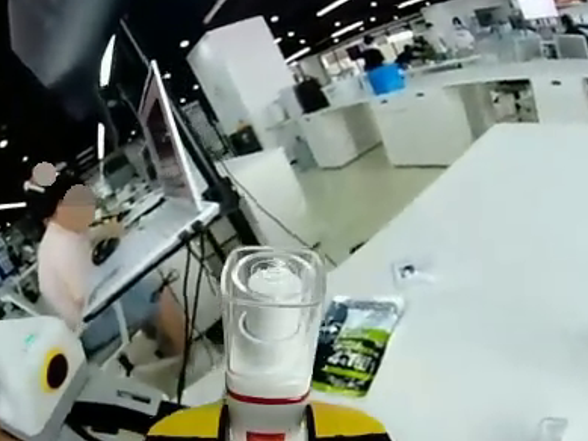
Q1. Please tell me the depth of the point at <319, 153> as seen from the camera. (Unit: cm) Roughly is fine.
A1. Roughly 394 cm.

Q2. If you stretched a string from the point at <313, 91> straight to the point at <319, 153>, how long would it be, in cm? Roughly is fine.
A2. Just about 79 cm.

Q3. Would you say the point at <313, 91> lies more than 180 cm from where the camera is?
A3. Yes.

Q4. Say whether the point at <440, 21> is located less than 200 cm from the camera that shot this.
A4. No.

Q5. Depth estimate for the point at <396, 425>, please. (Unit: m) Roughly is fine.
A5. It's about 0.24 m away.

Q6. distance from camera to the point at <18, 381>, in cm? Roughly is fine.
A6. That's 10 cm.

